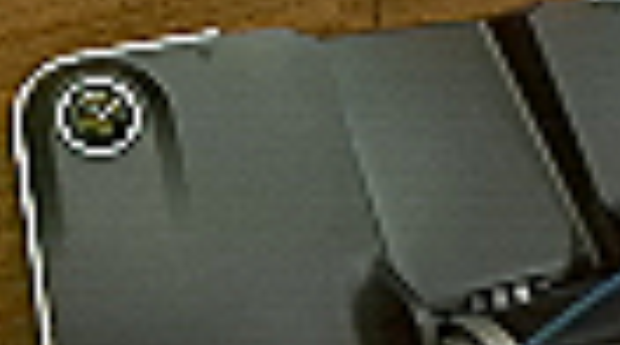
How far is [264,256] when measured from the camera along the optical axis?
432 mm

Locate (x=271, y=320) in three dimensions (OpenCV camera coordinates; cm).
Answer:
(-2.5, 9.8, 41.9)

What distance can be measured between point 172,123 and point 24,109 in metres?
0.097

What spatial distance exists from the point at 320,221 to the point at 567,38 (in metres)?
0.283

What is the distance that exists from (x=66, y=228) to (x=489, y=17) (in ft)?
1.344

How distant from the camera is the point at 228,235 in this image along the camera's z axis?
43.3cm

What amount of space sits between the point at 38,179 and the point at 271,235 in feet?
0.511

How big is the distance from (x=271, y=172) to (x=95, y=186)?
0.118 m

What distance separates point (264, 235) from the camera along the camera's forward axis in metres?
0.437

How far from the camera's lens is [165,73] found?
459mm

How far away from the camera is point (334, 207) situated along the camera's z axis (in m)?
0.452

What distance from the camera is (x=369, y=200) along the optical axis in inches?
18.15

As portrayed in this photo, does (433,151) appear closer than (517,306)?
No

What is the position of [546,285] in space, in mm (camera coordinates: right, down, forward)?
(182, 87, 491)

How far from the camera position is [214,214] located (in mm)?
435

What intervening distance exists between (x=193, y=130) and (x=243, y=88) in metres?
0.050

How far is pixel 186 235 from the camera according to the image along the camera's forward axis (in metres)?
0.427

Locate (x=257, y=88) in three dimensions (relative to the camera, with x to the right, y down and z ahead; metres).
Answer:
(-0.039, -0.062, 0.471)

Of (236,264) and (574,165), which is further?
(574,165)

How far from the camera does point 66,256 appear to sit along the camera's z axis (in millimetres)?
407
